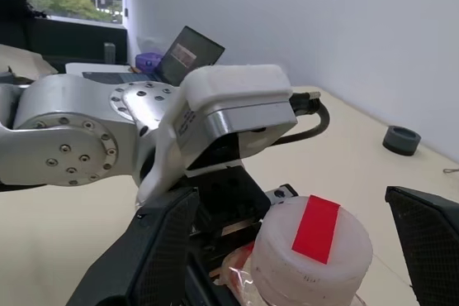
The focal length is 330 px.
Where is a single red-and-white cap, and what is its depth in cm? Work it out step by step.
Location: (311, 251)
Opposite edges: (258, 235), (360, 283)
Size in the image = √((360 − 258)² + (283 − 235)²) = 113 px
Actual size ≈ 3.6 cm
Depth = focal length × actual size / size in the image = 330 × 3.6 / 113 = 10.5 cm
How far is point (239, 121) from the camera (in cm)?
11.8
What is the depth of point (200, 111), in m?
0.12
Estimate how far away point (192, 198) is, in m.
0.10
